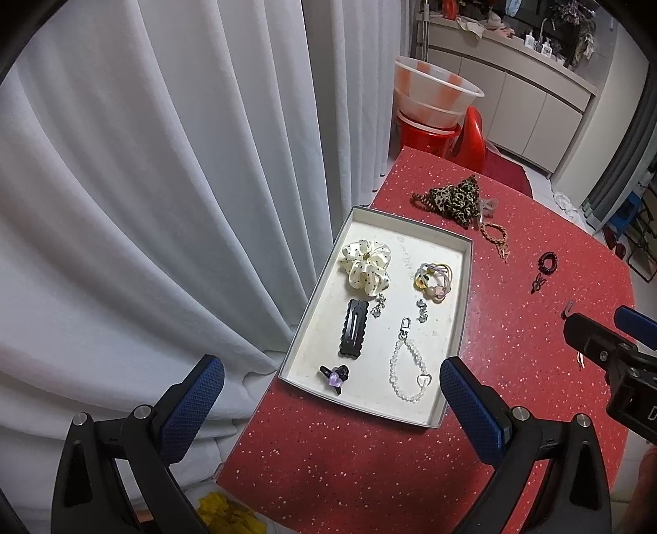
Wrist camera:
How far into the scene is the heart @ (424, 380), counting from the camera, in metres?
0.304 m or so.
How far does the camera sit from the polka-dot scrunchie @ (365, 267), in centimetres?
Maybe 33.0 cm.
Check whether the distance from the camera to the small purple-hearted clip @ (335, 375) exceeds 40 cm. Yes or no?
no
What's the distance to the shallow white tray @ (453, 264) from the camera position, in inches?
Close to 15.4 in.
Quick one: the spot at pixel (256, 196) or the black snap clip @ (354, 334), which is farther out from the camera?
The spot at pixel (256, 196) is further away.
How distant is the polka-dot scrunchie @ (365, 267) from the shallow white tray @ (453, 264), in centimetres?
Just about 16.9 cm.
